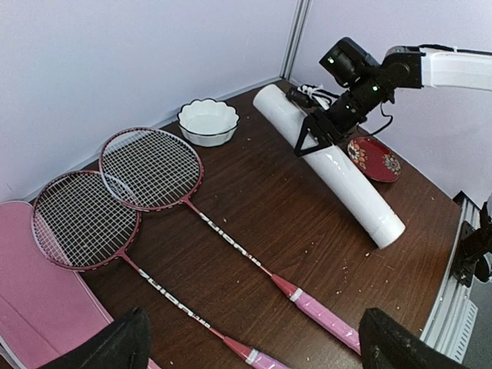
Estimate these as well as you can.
Q: How far apart are the fingertips and the pink cloth at (51, 313)?
Options: 0.393 m | 0.594 m
A: 0.393 m
Q: Sideways adjustment for the long white tube at (328, 161)?
Options: 0.135 m right | 0.135 m left
A: 0.135 m right
Q: Quick check: fingertips to the long white tube at (328, 161), along the approach axis, how far?
Options: 0.382 m | 0.778 m
A: 0.382 m
